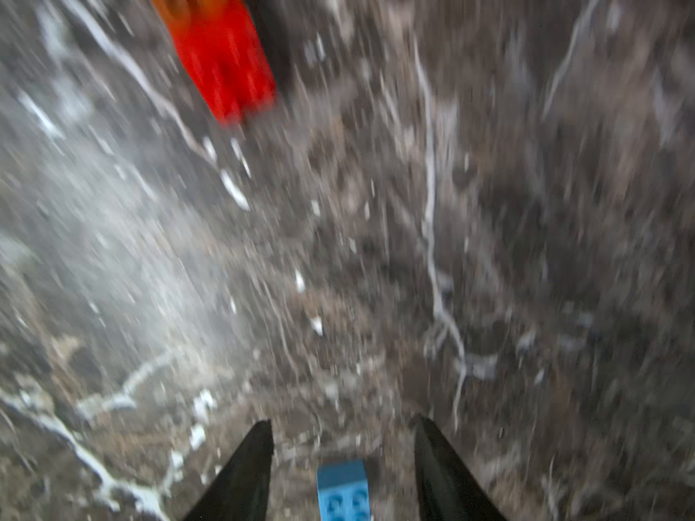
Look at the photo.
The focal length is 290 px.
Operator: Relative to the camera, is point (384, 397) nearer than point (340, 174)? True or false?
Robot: False.
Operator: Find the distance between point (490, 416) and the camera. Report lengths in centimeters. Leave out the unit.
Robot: 21.3
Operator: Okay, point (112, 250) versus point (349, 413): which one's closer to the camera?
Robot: point (112, 250)
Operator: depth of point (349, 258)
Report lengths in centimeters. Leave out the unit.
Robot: 17.4
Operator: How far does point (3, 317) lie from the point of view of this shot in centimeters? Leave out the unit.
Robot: 14.8
